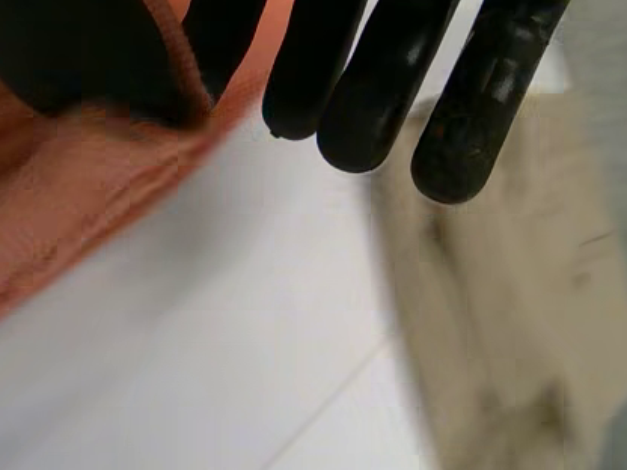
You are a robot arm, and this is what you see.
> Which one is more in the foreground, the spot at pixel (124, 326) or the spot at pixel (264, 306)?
The spot at pixel (124, 326).
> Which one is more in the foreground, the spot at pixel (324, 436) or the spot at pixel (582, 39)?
The spot at pixel (324, 436).
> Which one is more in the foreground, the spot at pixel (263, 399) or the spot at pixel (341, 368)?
The spot at pixel (263, 399).
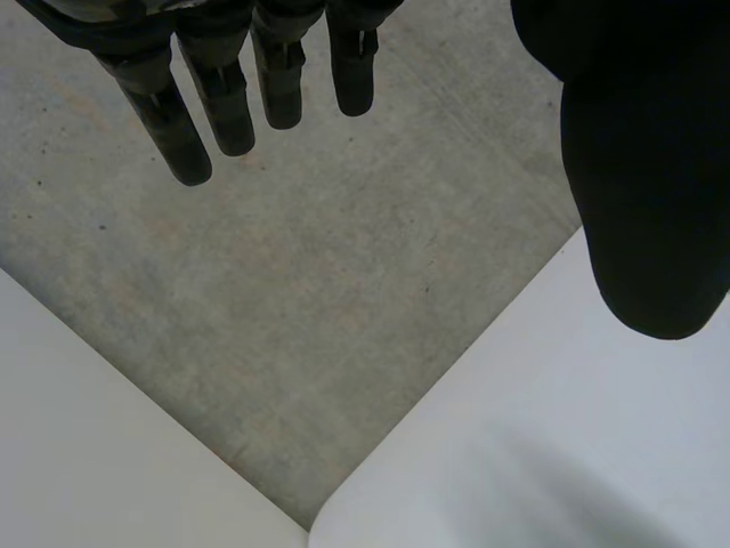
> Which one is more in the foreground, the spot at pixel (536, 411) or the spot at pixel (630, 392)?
The spot at pixel (630, 392).
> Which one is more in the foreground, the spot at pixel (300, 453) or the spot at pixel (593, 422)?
The spot at pixel (593, 422).
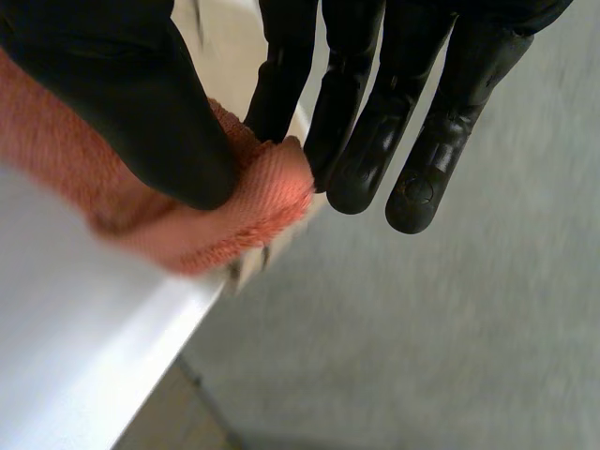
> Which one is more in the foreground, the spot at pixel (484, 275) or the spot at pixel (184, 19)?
The spot at pixel (184, 19).
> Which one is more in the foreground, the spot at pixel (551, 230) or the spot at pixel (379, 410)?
The spot at pixel (551, 230).
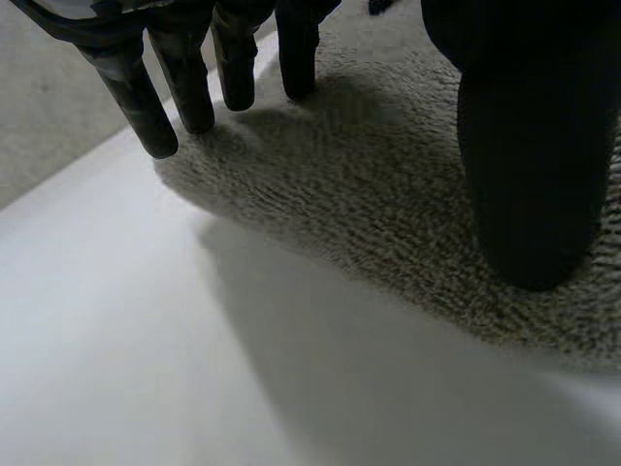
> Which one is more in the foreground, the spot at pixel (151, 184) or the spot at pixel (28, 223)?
The spot at pixel (151, 184).
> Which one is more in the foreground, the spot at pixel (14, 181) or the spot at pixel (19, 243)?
The spot at pixel (19, 243).
